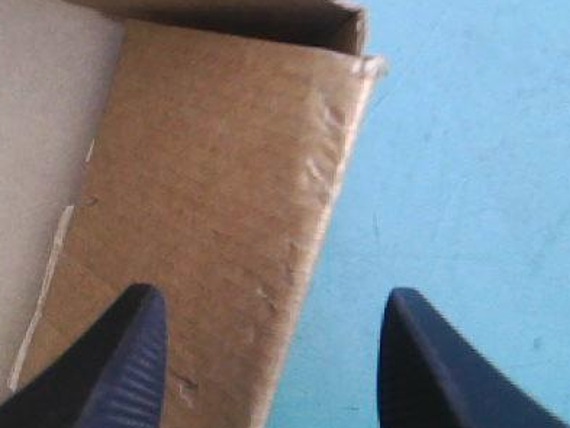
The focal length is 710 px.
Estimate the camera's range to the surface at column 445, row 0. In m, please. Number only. 0.252
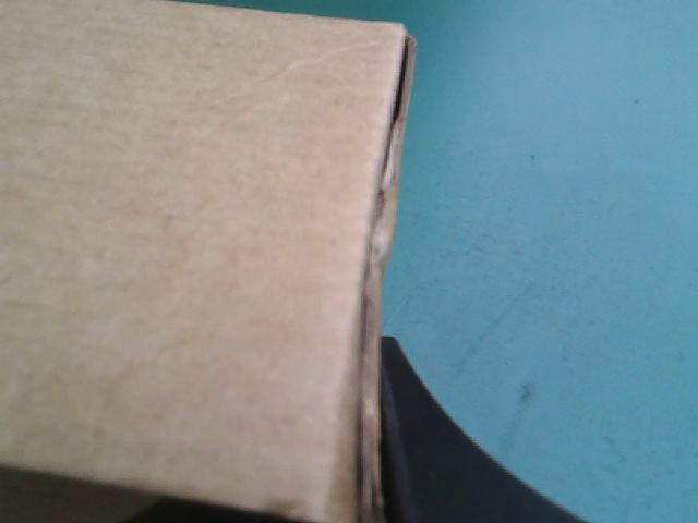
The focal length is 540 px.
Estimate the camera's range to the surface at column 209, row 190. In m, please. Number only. 0.084
